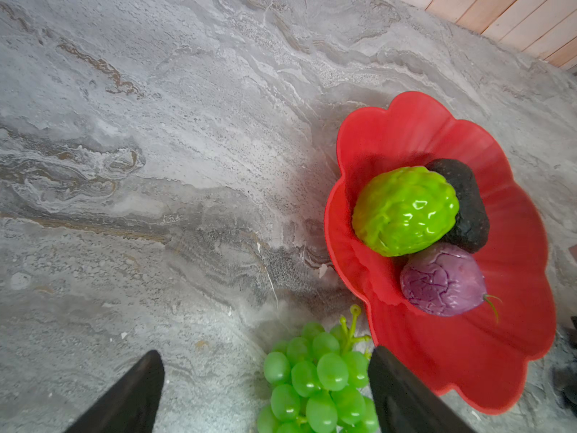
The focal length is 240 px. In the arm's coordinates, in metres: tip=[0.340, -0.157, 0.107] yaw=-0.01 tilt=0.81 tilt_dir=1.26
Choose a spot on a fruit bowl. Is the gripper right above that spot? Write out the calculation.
Fruit bowl: pixel (469, 356)
Where the gripper would land: (225, 335)
Gap right in the picture ≈ 0.205 m
Gap up in the picture ≈ -0.022 m
Picture right, in the arm's axes = (cos(yaw), sin(yaw)) = (cos(-0.01), sin(-0.01)) = (1.000, -0.010)
Picture up, in the arm's axes = (-sin(yaw), cos(yaw)) = (0.010, 1.000)
Move = gap right * picture right + gap up * picture up = 0.205 * (1.000, -0.010) + (-0.022) * (0.010, 1.000) = (0.205, -0.024) m
Target = tip + move = (0.340, -0.157) + (0.205, -0.024) = (0.545, -0.181) m
Length of the move = sqrt(0.205^2 + (-0.024)^2) = 0.206 m
Lined up (within 0.02 m)? 0.206 >= 0.02, so no
